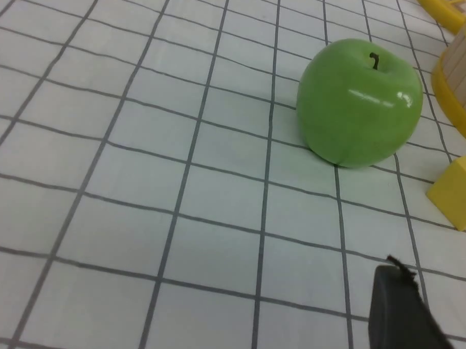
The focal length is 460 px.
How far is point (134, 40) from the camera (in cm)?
33.5
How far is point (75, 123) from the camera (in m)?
0.26
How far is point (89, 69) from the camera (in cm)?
29.8
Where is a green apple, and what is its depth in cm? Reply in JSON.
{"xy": [359, 94], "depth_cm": 26.4}
